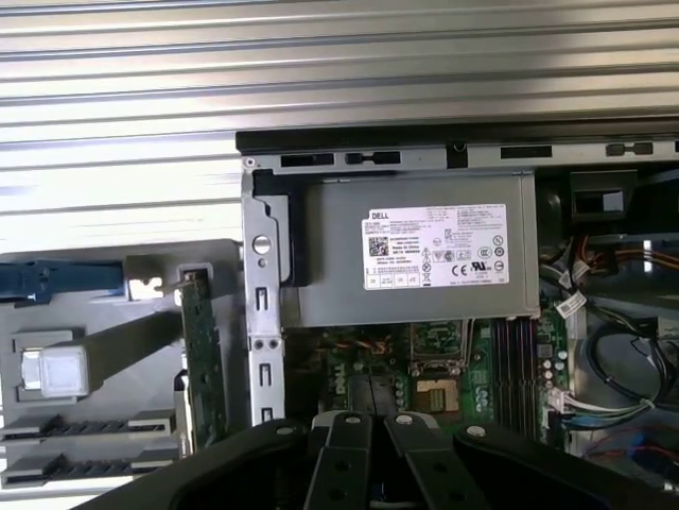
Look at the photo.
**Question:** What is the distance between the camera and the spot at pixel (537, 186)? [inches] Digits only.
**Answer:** 14.6

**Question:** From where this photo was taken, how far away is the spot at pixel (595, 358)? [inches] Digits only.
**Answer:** 14.8

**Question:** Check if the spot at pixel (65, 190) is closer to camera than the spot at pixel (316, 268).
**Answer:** No.

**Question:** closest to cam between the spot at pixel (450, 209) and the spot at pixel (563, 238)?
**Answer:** spot at pixel (450, 209)

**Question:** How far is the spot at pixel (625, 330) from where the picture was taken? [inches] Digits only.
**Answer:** 13.5

